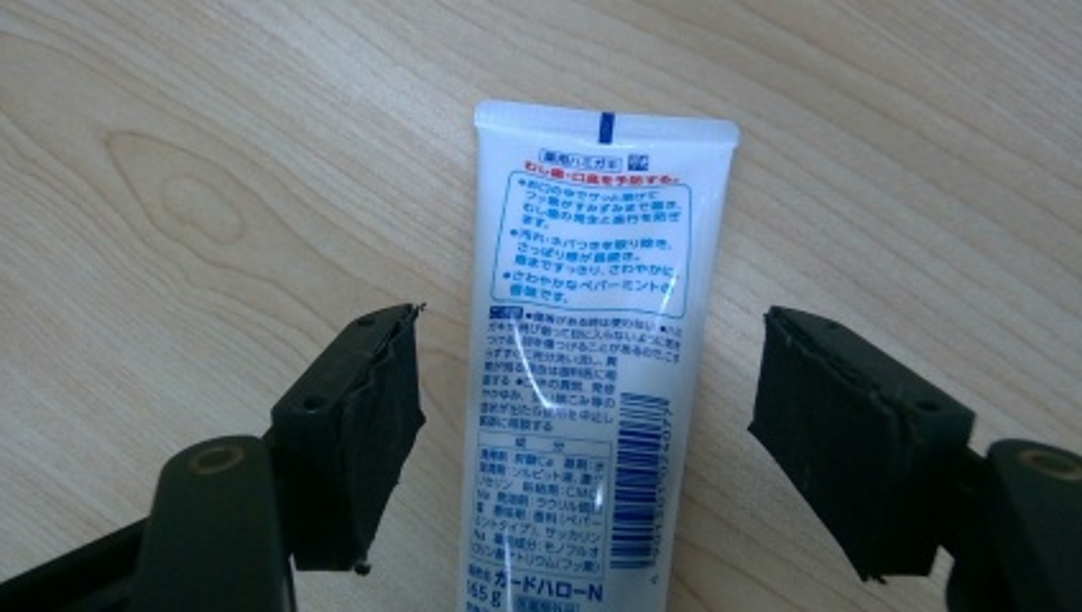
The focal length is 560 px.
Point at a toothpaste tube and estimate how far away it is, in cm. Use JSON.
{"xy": [598, 182], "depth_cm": 12.7}
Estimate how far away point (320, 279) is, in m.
0.14
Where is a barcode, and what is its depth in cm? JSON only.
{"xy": [644, 411], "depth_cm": 11.2}
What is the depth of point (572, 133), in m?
0.13
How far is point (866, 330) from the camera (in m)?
0.13
